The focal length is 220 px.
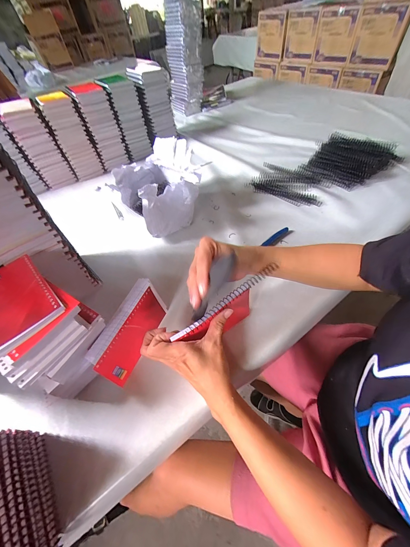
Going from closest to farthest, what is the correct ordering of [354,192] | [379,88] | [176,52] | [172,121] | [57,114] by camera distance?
[354,192] → [57,114] → [172,121] → [176,52] → [379,88]

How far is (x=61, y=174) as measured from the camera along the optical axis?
703mm

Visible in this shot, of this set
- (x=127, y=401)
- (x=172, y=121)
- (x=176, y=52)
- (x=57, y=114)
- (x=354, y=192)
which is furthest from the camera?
(x=176, y=52)

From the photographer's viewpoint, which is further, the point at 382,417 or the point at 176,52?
the point at 176,52

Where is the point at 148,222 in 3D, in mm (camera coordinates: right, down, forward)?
(-119, -107, 467)

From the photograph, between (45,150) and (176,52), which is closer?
(45,150)

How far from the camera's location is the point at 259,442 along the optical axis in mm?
248

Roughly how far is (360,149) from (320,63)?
1.59m

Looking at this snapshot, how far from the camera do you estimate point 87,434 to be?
29.7cm

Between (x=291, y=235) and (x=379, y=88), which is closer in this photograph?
(x=291, y=235)

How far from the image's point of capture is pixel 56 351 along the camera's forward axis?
0.26 m

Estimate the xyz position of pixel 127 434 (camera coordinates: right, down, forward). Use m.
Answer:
(-0.102, 0.211, 0.292)

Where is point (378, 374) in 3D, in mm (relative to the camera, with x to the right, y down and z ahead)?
(198, 115, 254)

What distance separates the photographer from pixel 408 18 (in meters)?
1.20

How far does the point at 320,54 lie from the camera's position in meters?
1.54

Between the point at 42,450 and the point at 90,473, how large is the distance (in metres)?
0.07

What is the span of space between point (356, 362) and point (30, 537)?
0.41 meters

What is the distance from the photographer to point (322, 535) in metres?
0.21

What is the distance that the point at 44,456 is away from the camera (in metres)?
0.28

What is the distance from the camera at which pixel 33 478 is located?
9.61 inches

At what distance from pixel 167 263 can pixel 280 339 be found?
0.27m

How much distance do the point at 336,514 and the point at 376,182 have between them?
2.140 feet

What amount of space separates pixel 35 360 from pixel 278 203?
0.56 m
